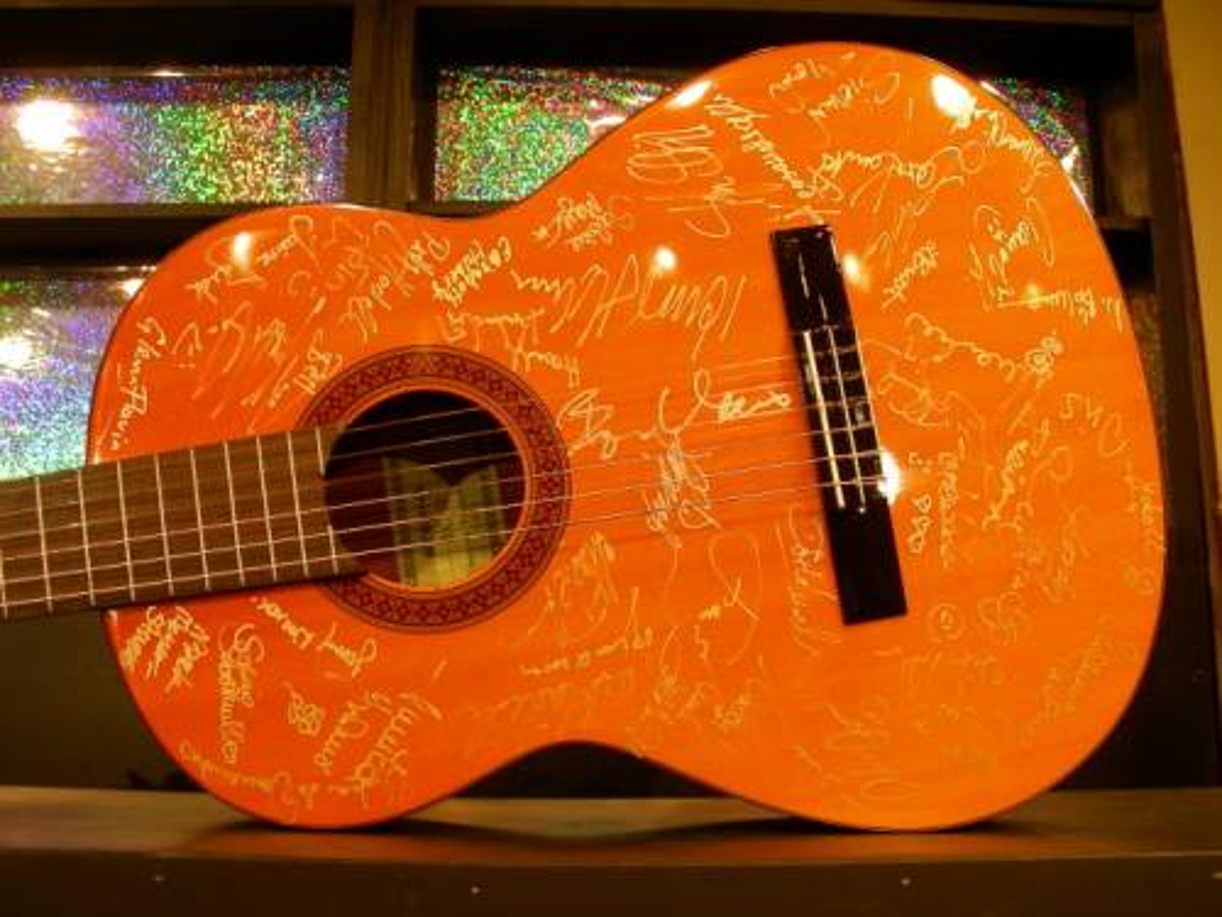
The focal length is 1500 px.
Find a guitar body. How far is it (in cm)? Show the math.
Location: (670, 470)
Edge pixels: (91, 456), (1147, 412)
Size in pixels = sqrt((1147 - 91)**2 + (456 - 412)**2) = 1057 px
True size ~ 46.8 cm
Depth = focal length * true size / size in pixels = 1500 * 46.8 / 1057 = 66.4 cm
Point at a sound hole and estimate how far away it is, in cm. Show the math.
Location: (426, 490)
Edge pixels: (399, 583), (450, 392)
Size in pixels = sqrt((450 - 399)**2 + (583 - 392)**2) = 198 px
True size ~ 9.5 cm
Depth = focal length * true size / size in pixels = 1500 * 9.5 / 198 = 72.0 cm
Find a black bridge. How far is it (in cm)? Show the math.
Location: (841, 426)
Edge pixels: (802, 231), (876, 617)
Size in pixels = sqrt((876 - 802)**2 + (617 - 231)**2) = 393 px
True size ~ 17.3 cm
Depth = focal length * true size / size in pixels = 1500 * 17.3 / 393 = 66.0 cm
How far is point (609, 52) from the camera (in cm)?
101.6
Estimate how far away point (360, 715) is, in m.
0.658
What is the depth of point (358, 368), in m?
0.685
